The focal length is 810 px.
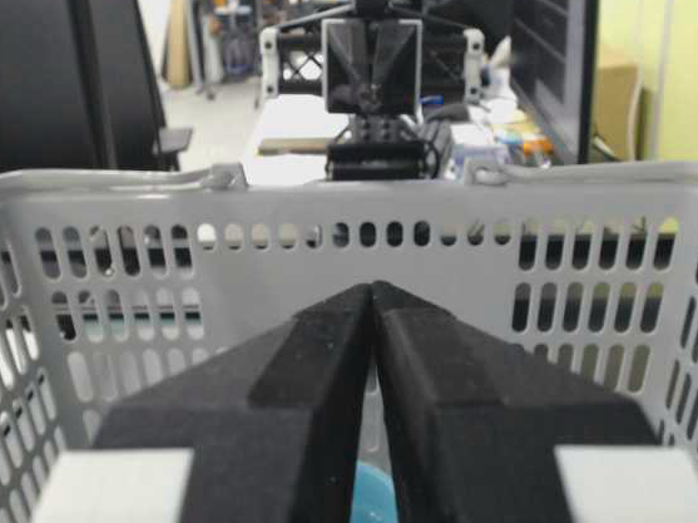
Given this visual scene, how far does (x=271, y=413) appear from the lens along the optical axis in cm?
8.3

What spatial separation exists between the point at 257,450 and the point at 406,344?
0.037 metres

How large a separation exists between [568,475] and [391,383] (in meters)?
0.049

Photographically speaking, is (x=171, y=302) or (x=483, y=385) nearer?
(x=483, y=385)

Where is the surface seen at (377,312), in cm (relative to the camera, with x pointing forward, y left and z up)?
(13.6, -0.5, -0.9)

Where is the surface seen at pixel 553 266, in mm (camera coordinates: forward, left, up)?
(369, -93, -2)

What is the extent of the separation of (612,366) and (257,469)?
1.093ft

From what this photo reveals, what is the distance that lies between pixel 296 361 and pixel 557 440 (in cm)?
3.6

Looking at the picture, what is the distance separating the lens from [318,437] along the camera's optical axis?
8.4 centimetres

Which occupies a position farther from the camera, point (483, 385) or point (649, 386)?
point (649, 386)

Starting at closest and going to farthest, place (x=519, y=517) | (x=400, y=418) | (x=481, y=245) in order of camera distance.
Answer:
(x=519, y=517), (x=400, y=418), (x=481, y=245)

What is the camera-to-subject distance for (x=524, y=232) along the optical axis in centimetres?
36.5

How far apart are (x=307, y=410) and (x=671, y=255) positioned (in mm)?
313

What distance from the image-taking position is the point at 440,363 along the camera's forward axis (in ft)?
0.333

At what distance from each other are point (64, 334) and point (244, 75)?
4157mm

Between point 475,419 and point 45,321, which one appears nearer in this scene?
point 475,419

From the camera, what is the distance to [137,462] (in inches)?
3.05

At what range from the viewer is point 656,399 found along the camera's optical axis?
1.276 ft

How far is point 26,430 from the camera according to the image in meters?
0.353

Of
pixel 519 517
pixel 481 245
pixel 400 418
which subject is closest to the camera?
pixel 519 517

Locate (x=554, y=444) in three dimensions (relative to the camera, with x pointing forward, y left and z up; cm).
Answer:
(7.8, -2.0, -1.8)

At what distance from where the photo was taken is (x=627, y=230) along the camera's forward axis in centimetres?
37.8

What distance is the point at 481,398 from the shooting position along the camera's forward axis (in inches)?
3.46
